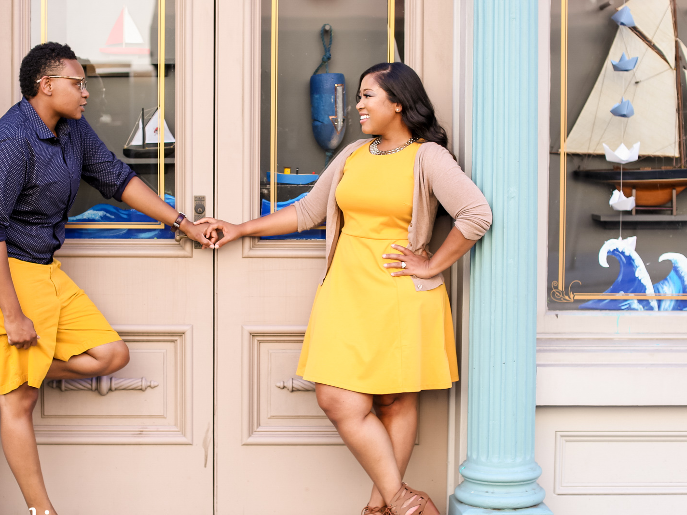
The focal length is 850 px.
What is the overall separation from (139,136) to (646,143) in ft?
7.00

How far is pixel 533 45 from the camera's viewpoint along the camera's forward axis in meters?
3.22

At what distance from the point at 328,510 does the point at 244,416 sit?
21.0 inches

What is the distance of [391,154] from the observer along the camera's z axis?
3.20 meters

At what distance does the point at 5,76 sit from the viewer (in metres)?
3.35

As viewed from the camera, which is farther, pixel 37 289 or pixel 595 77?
pixel 595 77

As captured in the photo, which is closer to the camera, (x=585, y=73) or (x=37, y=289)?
(x=37, y=289)

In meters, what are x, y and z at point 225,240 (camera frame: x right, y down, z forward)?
(-0.47, -0.07, 3.34)

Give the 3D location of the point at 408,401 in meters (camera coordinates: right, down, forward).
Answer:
(0.25, 0.56, 3.31)

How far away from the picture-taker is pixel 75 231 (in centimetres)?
346

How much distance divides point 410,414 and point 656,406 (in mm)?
1008

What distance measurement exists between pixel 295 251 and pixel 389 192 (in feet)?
1.84

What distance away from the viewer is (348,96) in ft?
11.7

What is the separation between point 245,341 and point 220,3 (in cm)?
138

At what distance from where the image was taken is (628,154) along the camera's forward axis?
12.0ft

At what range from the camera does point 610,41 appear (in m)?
3.61

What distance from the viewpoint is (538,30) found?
335 centimetres

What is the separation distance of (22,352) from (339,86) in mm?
1648

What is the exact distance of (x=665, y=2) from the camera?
364 centimetres

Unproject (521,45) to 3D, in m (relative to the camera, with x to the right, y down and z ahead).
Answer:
(0.66, -0.79, 3.19)
